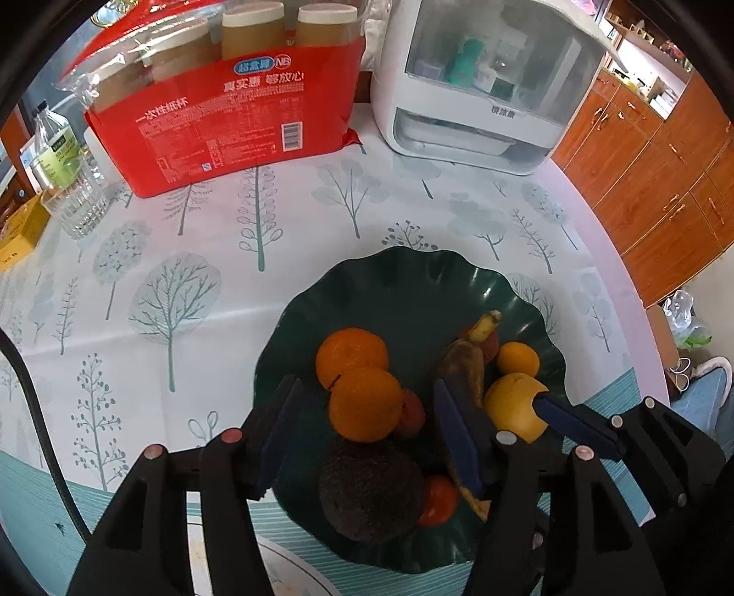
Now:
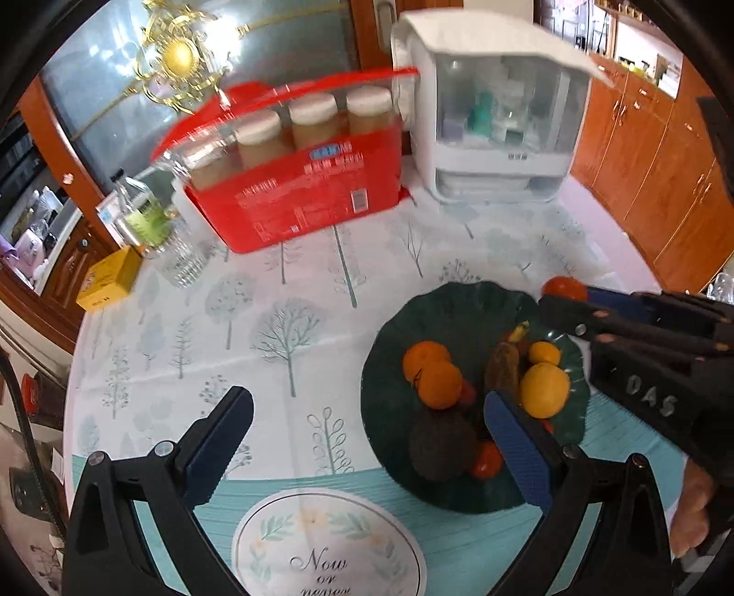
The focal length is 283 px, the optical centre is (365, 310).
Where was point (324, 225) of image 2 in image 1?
[244, 165]
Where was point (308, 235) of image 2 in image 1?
[223, 178]
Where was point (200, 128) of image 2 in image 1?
[117, 38]
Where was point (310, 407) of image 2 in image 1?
[192, 408]
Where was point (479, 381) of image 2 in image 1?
[427, 391]
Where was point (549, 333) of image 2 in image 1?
[526, 331]
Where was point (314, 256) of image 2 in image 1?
[224, 202]
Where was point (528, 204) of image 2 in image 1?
[502, 173]
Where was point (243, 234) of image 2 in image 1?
[145, 172]
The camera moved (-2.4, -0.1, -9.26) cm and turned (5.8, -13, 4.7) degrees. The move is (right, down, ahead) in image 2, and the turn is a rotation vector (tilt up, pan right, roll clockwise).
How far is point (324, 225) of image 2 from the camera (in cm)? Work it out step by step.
Match in image 1: (244, 165)
Lens distortion: too large to triangulate
Estimated depth ~ 40.3 cm
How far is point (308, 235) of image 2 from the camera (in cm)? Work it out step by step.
Match in image 1: (223, 178)
Lens distortion: too large to triangulate
Estimated depth ~ 40.9 cm
